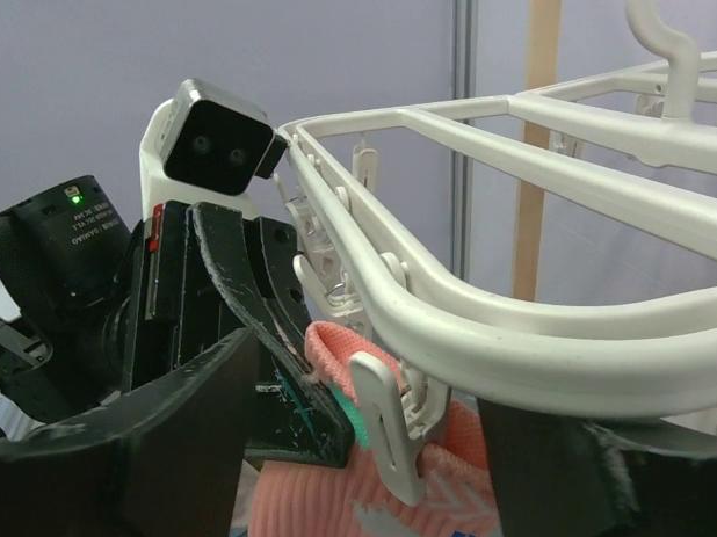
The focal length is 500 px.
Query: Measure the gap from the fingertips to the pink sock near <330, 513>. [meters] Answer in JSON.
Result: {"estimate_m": 0.060}
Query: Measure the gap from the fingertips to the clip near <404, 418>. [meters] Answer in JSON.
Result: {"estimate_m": 0.029}
